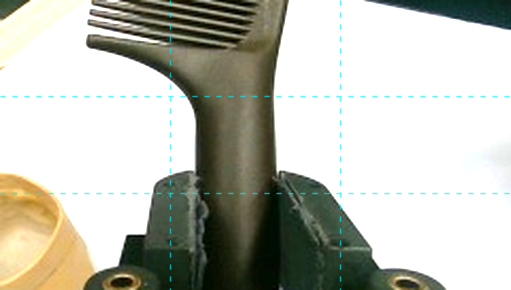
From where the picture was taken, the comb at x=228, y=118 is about 0.087 metres away.
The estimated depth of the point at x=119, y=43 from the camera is 0.085 metres.
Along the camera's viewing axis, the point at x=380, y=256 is 0.306 metres out.
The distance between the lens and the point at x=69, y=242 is 0.232 metres.
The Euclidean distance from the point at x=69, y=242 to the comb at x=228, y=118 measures 0.181 metres.
